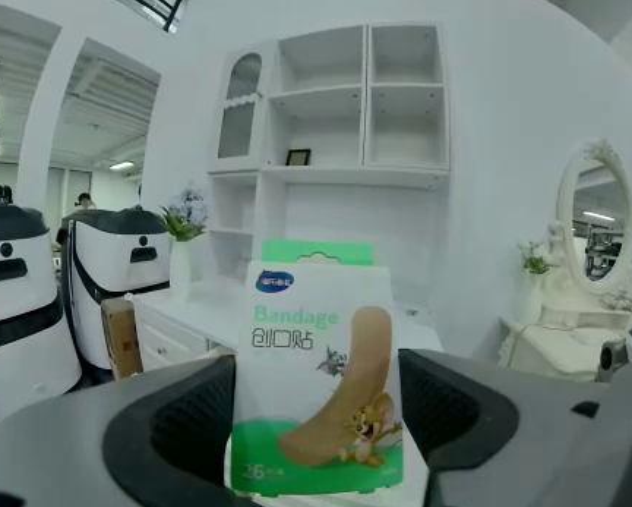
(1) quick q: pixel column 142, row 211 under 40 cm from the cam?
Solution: no
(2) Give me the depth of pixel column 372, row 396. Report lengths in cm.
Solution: ~8.2 cm
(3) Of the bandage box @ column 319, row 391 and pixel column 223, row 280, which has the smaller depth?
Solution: the bandage box @ column 319, row 391
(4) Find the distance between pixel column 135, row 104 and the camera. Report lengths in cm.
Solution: ~201.3 cm
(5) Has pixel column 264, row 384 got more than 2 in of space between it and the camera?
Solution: yes
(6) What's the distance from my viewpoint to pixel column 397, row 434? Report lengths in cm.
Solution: ~7.4 cm
